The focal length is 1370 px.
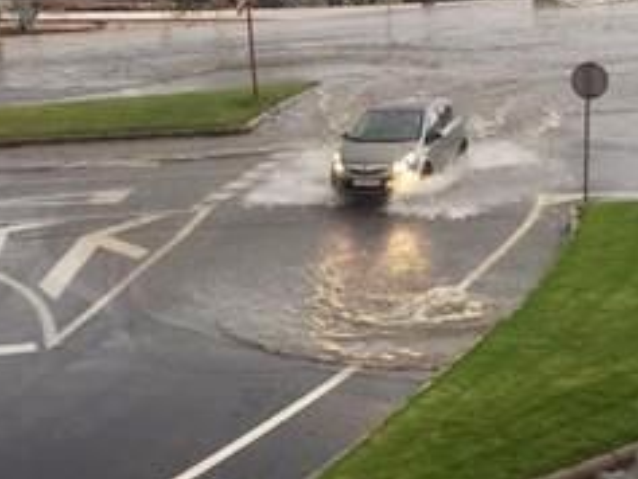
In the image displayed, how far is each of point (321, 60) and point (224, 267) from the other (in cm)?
1966

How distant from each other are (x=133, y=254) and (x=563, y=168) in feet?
26.3

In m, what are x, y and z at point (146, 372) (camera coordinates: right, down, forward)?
(-1.86, 1.46, 15.71)

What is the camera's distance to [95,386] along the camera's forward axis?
50.7ft

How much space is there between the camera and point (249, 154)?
87.5ft

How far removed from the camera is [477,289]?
17523 millimetres

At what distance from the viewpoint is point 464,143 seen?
2573cm

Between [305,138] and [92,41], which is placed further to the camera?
[92,41]

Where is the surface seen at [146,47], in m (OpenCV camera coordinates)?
(-5.26, -5.99, 43.44)

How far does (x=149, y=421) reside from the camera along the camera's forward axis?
14.3m

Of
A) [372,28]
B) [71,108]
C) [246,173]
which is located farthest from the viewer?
[372,28]

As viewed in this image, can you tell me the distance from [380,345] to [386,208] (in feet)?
21.2

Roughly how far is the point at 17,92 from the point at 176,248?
16519 mm

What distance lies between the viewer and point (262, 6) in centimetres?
5664

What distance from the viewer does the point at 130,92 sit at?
34.6 meters

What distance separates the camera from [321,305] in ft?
57.3

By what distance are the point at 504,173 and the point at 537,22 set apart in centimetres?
2135

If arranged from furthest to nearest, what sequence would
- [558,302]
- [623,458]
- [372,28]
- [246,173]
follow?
[372,28], [246,173], [558,302], [623,458]

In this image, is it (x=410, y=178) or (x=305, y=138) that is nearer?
(x=410, y=178)

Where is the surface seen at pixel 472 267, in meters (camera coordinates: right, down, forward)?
(2.07, 0.39, 18.47)

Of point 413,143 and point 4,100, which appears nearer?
point 413,143

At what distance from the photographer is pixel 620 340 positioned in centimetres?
1477

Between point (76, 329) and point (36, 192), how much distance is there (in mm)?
7613
